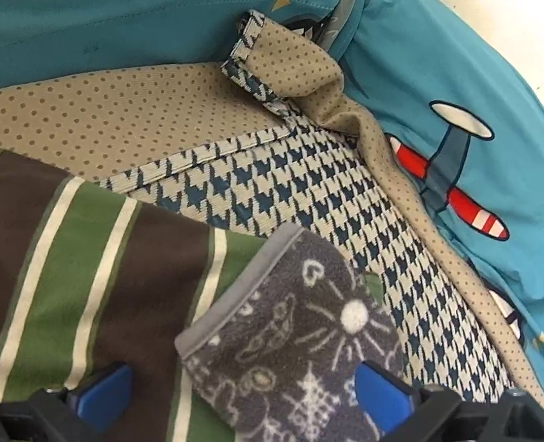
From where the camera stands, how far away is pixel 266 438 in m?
0.14

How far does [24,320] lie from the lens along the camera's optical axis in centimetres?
11.7

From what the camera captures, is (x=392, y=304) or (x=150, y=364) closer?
(x=150, y=364)

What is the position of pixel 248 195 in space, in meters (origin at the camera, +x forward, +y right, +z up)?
(0.251, -0.016, 0.017)

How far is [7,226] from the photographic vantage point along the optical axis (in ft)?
0.41

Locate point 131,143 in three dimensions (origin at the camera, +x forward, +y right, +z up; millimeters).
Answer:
(224, -87, 51)

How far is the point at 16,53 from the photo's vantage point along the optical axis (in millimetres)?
163

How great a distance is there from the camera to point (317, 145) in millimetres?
334

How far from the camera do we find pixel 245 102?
31.8cm

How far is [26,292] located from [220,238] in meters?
0.09

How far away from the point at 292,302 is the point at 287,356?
0.084 feet

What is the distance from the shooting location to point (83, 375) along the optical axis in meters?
0.12

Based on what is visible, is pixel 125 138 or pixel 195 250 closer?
pixel 195 250

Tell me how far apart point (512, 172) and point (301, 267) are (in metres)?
0.28

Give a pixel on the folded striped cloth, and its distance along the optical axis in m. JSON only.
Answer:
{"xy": [42, 284], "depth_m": 0.127}

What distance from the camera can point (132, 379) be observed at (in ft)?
0.43

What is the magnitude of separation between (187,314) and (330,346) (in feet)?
0.23

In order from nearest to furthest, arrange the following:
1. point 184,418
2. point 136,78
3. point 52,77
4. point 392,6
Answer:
1. point 184,418
2. point 52,77
3. point 136,78
4. point 392,6
